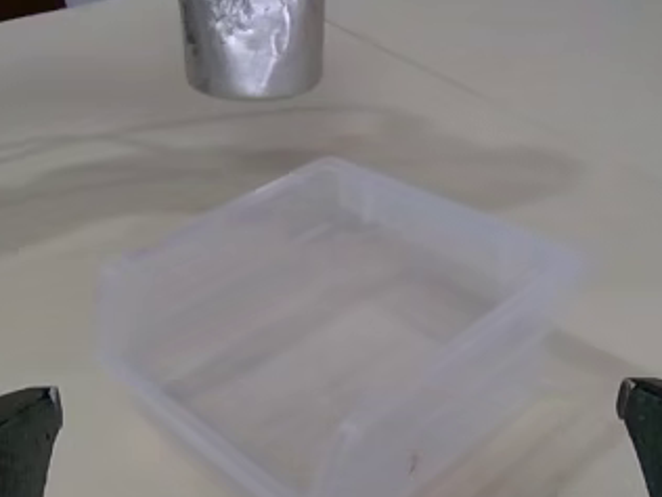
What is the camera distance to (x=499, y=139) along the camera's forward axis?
0.45 meters

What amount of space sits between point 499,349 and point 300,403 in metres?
0.07

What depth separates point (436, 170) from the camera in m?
0.42

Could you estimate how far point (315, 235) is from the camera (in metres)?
0.36

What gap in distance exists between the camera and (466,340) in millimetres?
222

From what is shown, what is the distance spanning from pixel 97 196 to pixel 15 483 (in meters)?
0.34

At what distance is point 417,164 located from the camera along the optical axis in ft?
1.39

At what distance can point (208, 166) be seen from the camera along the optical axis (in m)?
0.43

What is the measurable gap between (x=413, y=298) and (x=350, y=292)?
0.02 m

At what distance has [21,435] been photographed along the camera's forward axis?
8.7 cm

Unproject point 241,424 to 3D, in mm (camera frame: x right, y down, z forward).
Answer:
(-29, 57, 267)

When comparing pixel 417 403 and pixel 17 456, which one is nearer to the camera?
pixel 17 456

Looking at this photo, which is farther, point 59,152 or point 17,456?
point 59,152

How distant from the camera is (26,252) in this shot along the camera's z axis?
0.37 m

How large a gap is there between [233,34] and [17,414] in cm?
25.9

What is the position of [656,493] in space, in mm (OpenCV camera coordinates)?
(38, 28, 96)

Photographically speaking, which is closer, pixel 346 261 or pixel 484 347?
pixel 484 347
